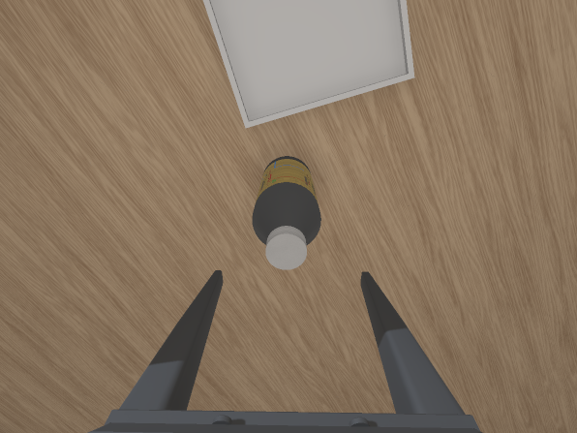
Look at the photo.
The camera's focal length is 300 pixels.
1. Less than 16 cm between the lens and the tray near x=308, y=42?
No.
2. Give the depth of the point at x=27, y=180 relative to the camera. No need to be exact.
38 cm.
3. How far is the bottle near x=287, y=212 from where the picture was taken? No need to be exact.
24 cm.
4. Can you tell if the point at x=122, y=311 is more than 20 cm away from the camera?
Yes.
